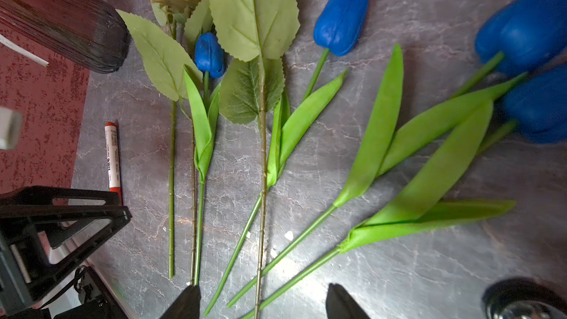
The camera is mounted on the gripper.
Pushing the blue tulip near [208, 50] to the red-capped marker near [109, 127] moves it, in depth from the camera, farther
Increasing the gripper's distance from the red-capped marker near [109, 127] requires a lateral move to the right.
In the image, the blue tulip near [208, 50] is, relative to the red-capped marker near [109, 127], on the right.
